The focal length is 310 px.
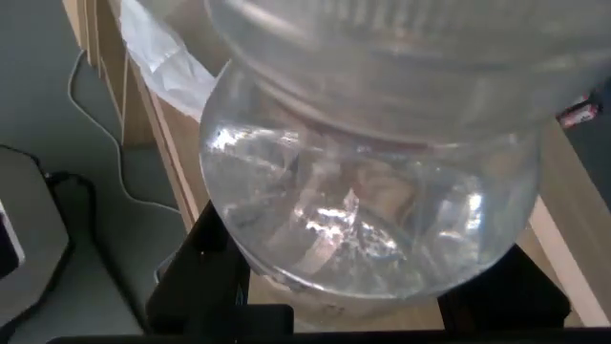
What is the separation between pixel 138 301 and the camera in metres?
0.903

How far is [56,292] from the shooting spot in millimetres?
869

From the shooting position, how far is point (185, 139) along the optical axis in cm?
46.2
